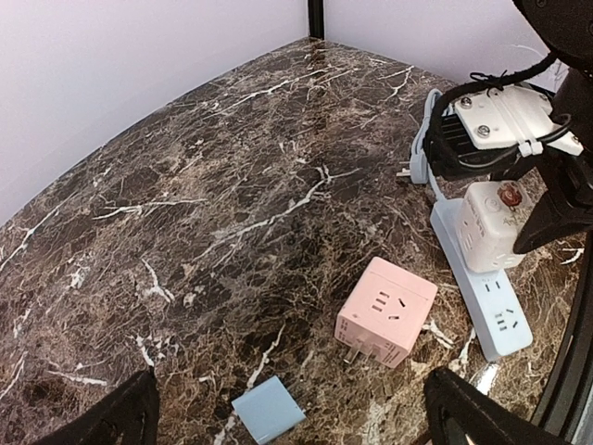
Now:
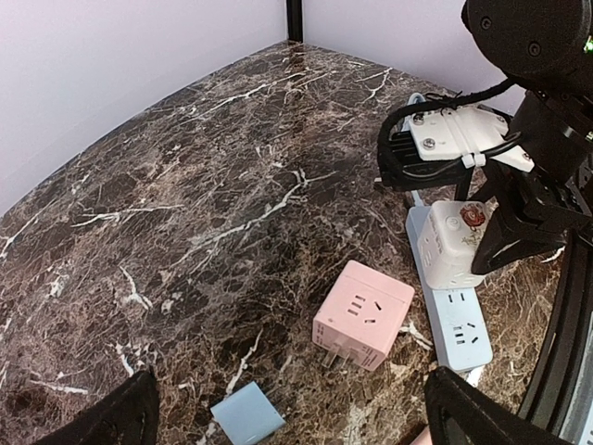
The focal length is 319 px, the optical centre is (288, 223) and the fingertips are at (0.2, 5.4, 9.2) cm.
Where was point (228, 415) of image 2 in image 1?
[248, 409]
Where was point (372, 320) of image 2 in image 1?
[396, 316]
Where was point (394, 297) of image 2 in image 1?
[417, 294]
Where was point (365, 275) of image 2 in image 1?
[389, 272]
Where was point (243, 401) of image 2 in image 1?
[262, 396]
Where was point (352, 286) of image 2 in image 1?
[377, 282]
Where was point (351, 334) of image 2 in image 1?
[375, 330]
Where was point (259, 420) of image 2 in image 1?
[279, 415]
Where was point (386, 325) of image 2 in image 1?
[410, 322]
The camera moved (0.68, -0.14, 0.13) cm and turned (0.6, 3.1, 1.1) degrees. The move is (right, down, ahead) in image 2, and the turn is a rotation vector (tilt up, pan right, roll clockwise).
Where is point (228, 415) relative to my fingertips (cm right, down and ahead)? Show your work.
In image 1: (248, 409)
Lens distortion: too large to triangulate
Depth by eye ≈ 20.4 cm
Right of the camera ≈ -4.5 cm
Down from the camera ≈ 14.2 cm
Offset = (right, down, depth) - fingertips = (-4.5, 14.2, 20.4) - (0.2, 5.4, 9.2) = (-4.7, 8.8, 11.2) cm
Between the fingers? no
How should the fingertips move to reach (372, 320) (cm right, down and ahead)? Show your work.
In image 1: (396, 316)
Lens distortion: small
Corrected for the turn = (396, 316) rotated by (-0.6, -3.1, -1.1) degrees = (379, 316)
Disparity in x = 379 - 372 = 7 px, too small to triangulate
Depth by eye ≈ 21.4 cm
Right of the camera ≈ 6.0 cm
Down from the camera ≈ 6.9 cm
Offset = (right, down, depth) - fingertips = (6.0, 6.9, 21.4) - (0.2, 5.4, 9.2) = (5.8, 1.5, 12.2) cm
Between the fingers? no
